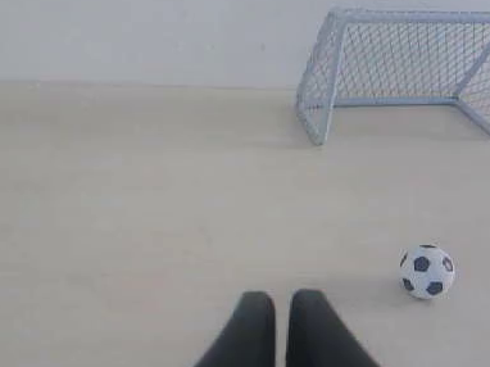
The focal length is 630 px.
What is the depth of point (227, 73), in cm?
68.6
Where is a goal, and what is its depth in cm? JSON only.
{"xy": [414, 66], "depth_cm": 69.3}
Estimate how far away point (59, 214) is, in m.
0.462
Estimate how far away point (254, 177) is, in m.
0.537
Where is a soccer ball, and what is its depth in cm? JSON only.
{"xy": [426, 272], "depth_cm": 40.2}
